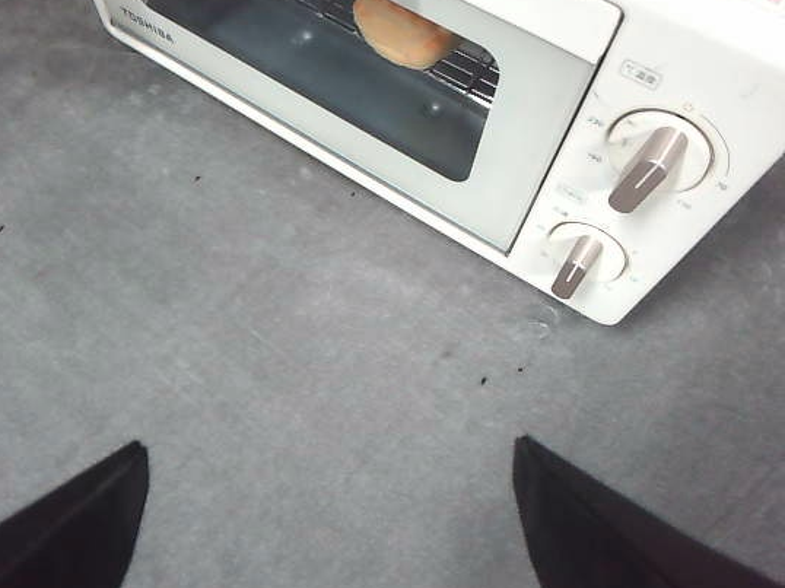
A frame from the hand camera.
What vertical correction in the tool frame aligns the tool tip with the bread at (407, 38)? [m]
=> up 0.076 m
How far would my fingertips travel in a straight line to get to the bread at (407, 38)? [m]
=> 0.246 m
